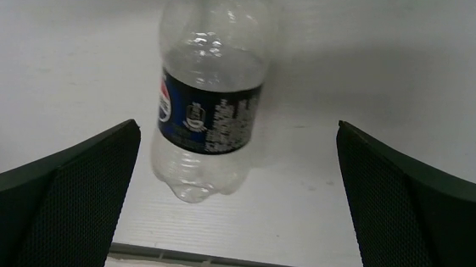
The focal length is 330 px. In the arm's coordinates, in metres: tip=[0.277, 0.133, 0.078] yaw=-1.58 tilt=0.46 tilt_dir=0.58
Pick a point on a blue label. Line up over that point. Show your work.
Blue label: pixel (203, 121)
Where the gripper would land: (253, 99)
Gap right in the picture ≈ -0.022 m
Gap up in the picture ≈ -0.008 m
Picture right, in the arm's axes = (cos(yaw), sin(yaw)) = (cos(-1.58), sin(-1.58)) = (-0.009, -1.000)
Picture up, in the arm's axes = (-sin(yaw), cos(yaw)) = (1.000, -0.009)
Move = gap right × picture right + gap up × picture up = -0.022 × (-0.009, -1.000) + (-0.008) × (1.000, -0.009) = (-0.008, 0.022) m
Target = tip + move = (0.277, 0.133) + (-0.008, 0.022) = (0.269, 0.155) m
Distance to move = √((-0.008)² + 0.022²) = 0.023 m
Lined up before the move (within 0.02 m)? 0.023 ≥ 0.02, so no
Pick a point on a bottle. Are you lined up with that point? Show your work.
Bottle: pixel (218, 30)
Where the gripper would land: (253, 99)
Gap right in the picture ≈ -0.017 m
Gap up in the picture ≈ 0.036 m
Picture right, in the arm's axes = (cos(yaw), sin(yaw)) = (cos(-1.58), sin(-1.58)) = (-0.009, -1.000)
Picture up, in the arm's axes = (-sin(yaw), cos(yaw)) = (1.000, -0.009)
Move = gap right × picture right + gap up × picture up = -0.017 × (-0.009, -1.000) + 0.036 × (1.000, -0.009) = (0.036, 0.017) m
Target = tip + move = (0.277, 0.133) + (0.036, 0.017) = (0.313, 0.150) m
Distance to move = √(0.036² + 0.017²) = 0.040 m
Lined up (within 0.02 m)? 0.040 ≥ 0.02, so no
